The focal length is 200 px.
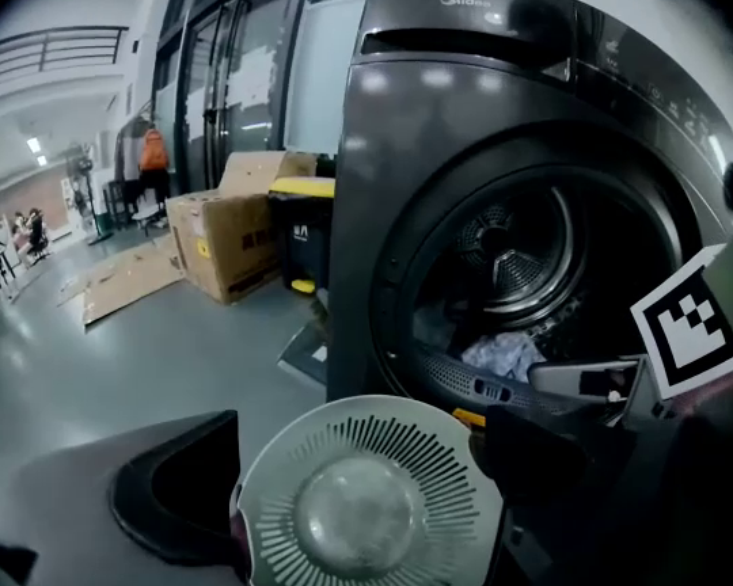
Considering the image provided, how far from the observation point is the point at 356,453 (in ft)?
1.352

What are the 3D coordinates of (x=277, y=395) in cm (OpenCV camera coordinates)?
(-27.2, 31.0, 55.0)

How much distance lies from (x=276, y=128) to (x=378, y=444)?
6.070 feet

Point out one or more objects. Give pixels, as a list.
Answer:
- basket (330, 583)

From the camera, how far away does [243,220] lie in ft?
2.694

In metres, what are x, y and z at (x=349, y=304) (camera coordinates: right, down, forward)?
(-0.023, 0.016, 0.279)

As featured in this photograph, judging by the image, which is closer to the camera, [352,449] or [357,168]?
[357,168]

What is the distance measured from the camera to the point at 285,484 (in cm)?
25.9

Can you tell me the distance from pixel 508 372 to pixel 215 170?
2513 mm

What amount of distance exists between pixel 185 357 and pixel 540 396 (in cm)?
102.6

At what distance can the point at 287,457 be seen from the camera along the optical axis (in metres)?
0.246

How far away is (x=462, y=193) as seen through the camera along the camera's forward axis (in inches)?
6.97

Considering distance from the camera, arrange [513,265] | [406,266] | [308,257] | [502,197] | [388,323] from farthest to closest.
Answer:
[308,257] → [513,265] → [388,323] → [406,266] → [502,197]

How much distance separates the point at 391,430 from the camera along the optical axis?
34.5cm

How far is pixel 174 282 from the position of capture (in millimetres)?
946

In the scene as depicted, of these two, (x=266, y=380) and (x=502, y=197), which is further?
(x=266, y=380)

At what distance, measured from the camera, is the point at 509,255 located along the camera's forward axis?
574mm

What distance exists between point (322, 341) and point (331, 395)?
37.7 cm
